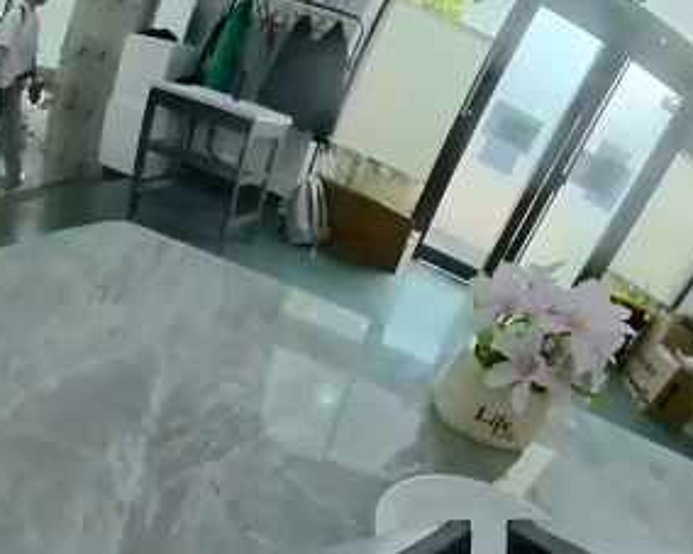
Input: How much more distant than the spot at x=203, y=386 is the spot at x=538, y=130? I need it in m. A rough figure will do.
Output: The spot at x=538, y=130 is 2.3 m farther back.
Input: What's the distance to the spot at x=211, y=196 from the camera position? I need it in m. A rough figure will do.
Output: Around 2.7 m.
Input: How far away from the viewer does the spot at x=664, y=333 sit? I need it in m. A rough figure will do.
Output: Around 2.1 m.
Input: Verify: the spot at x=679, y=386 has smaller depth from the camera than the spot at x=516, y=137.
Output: yes
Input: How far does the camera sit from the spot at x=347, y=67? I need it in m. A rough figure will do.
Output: 2.4 m.
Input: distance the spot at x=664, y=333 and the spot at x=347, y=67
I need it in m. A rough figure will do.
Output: Estimated: 3.0 m.
